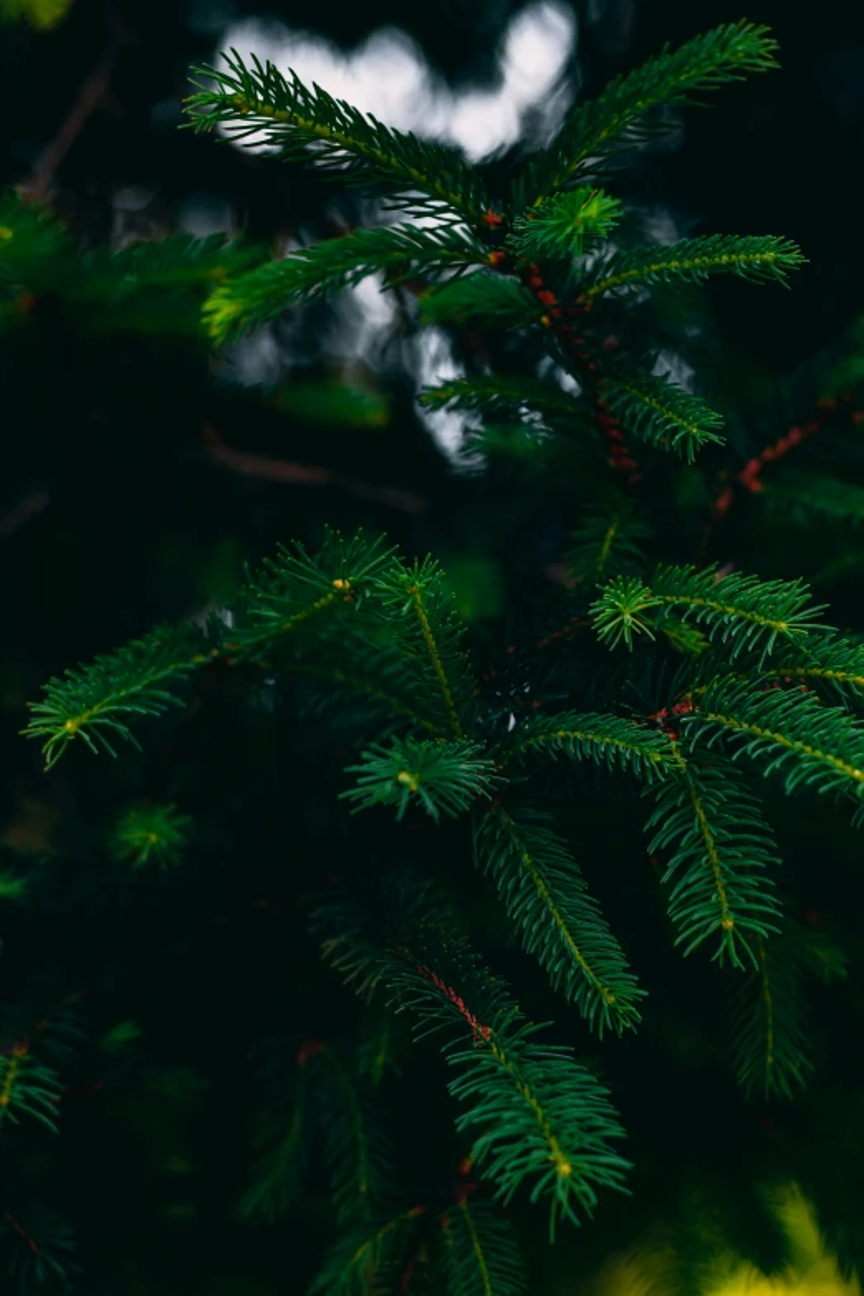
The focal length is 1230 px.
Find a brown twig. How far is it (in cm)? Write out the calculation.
Position in the image: (305, 474)
Opposite edges: (206, 447), (427, 507)
Apparent size = √((427 − 206)² + (507 − 447)²) = 229 px
True size ≈ 11.4 cm
Depth = focal length × true size / apparent size = 1230 × 11.4 / 229 = 61.2 cm
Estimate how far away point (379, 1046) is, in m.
0.399
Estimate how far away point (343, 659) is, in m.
0.417
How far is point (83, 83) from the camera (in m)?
0.603
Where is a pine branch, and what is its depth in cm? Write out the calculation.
Position in the image: (513, 1084)
Opposite edges: (414, 949), (593, 1207)
Apparent size = √((593 − 414)² + (1207 − 949)²) = 314 px
True size ≈ 8.3 cm
Depth = focal length × true size / apparent size = 1230 × 8.3 / 314 = 32.5 cm
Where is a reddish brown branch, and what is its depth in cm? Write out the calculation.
Position in the image: (768, 457)
Opposite edges: (700, 548), (846, 399)
Apparent size = √((846 − 700)² + (548 − 399)²) = 209 px
True size ≈ 8.0 cm
Depth = focal length × true size / apparent size = 1230 × 8.0 / 209 = 47.1 cm
